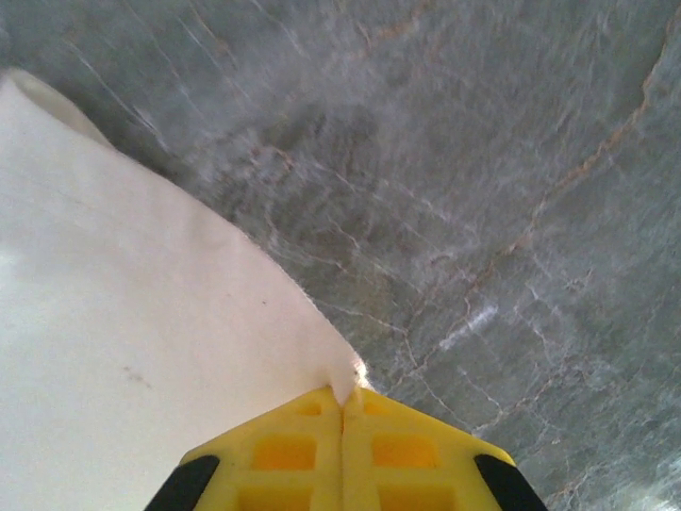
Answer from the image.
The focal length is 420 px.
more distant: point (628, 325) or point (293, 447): Point (628, 325).
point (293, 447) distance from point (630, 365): 0.113 metres.
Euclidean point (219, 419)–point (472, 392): 0.076 metres.
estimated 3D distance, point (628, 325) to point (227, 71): 0.134 metres.
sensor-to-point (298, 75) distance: 0.103 metres.
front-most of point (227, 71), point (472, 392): Point (227, 71).
